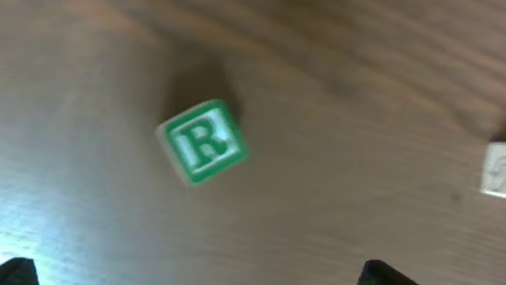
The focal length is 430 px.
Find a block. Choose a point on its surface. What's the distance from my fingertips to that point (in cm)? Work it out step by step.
Where the fingertips would meet: at (189, 282), depth ≈ 9.5 cm
Block: at (200, 137), depth ≈ 19.1 cm
Ahead = object depth - fingertip depth = 19.1 - 9.5 = 9.6 cm
Right of the fingertips ≈ 0.4 cm
Down from the fingertips ≈ -3.0 cm
Total distance = sqrt(ahead^2 + right^2 + down^2) = sqrt(9.6^2 + 0.4^2 + (-3.0)^2) = 10.1 cm
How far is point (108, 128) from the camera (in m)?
0.215
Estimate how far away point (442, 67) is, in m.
0.240
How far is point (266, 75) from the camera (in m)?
0.226
